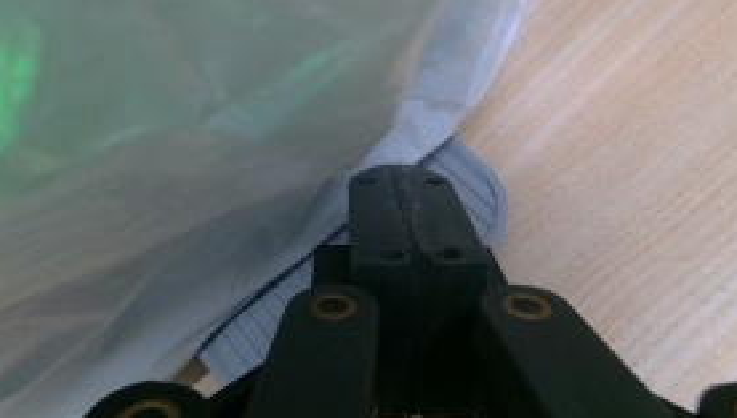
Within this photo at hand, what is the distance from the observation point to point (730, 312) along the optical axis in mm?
123

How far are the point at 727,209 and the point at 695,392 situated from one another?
4.2 centimetres

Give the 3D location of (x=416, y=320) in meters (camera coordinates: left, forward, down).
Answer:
(-0.006, 0.080, 0.015)

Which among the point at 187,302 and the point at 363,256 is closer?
the point at 363,256

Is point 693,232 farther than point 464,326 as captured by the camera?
Yes

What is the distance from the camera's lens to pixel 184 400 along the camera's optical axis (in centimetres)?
6.0

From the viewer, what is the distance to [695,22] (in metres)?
0.15

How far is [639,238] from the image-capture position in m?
0.13

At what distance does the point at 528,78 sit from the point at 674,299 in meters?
0.07

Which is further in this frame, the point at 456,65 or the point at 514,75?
the point at 514,75

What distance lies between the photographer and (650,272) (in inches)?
5.07

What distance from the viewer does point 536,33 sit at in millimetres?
160

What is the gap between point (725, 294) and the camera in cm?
12.4

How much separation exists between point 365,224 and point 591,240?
0.226 feet

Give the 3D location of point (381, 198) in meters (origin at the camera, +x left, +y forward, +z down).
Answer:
(-0.002, 0.097, -0.002)

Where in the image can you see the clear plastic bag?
[115, 121]

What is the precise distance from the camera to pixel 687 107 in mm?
143
